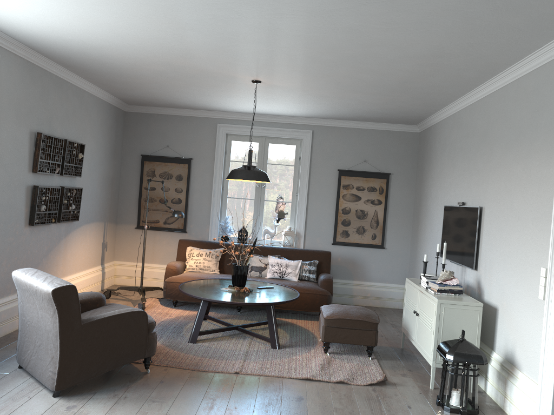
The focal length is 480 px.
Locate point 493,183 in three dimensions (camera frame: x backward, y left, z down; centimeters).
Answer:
(-433, -196, -19)

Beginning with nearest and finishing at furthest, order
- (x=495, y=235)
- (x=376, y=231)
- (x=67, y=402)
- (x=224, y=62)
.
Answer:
(x=67, y=402) < (x=495, y=235) < (x=224, y=62) < (x=376, y=231)

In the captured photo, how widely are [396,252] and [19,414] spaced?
5.41m

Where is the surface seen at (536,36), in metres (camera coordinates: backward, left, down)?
(-3.27, -1.77, -1.15)

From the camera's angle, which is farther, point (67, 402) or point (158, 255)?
point (158, 255)

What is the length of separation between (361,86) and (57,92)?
3300 mm

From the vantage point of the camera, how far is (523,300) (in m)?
3.61

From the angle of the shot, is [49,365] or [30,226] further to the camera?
[30,226]

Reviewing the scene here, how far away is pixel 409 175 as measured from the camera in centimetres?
717

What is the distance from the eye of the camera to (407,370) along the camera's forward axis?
4.45m

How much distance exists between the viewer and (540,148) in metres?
3.54

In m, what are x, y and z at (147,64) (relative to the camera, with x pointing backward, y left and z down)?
(-4.78, 1.29, -1.40)

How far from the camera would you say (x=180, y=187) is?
727 cm

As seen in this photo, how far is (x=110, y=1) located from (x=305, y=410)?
10.3 ft

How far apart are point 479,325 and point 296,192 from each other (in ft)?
12.4

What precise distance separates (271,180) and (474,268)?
3.52m

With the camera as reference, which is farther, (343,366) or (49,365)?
(343,366)

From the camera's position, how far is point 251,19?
3369 mm

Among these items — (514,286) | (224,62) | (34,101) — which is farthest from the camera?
(34,101)

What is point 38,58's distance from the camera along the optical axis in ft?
15.7

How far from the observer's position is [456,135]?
215 inches

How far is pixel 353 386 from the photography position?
395 cm

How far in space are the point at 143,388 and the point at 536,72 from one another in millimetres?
3837
